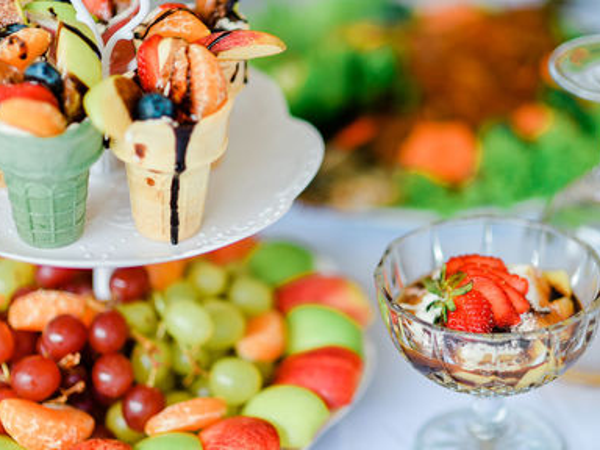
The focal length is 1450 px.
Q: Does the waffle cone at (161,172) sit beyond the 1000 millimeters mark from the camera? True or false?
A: false
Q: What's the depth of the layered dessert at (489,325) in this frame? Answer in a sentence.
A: It's about 631 millimeters away.
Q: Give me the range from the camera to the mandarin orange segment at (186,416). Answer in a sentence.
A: I'd estimate 668 millimeters.
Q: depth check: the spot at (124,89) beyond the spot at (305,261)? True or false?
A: false
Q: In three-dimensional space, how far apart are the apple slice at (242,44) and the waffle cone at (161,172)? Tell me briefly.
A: Close to 67 millimeters.
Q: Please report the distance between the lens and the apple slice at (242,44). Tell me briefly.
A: 641 millimeters from the camera.
